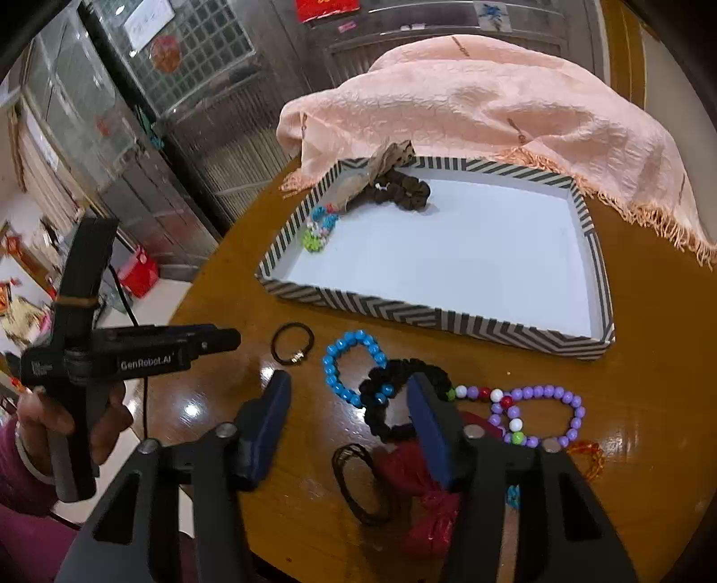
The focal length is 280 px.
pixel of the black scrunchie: 389,365
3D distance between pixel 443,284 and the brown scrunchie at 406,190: 123 millimetres
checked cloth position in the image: checked cloth not found
